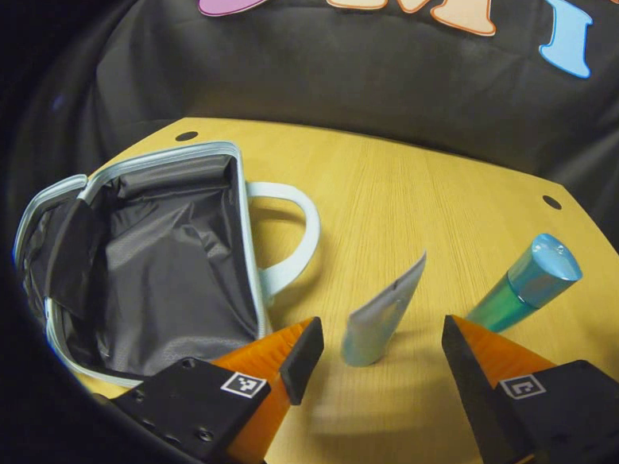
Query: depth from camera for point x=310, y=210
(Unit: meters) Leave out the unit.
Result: 0.249
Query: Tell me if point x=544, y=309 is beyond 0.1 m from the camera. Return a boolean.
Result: True
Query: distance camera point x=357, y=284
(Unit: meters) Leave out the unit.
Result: 0.243
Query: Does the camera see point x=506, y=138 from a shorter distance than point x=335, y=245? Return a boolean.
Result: False
